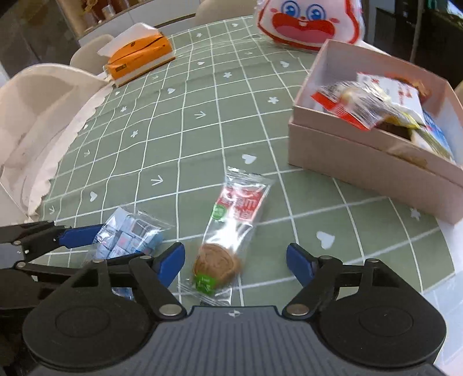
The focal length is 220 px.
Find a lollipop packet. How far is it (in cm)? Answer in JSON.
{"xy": [237, 210], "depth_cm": 17.5}
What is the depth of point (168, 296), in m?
0.062
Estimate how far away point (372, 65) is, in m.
0.217
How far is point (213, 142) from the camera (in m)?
0.240
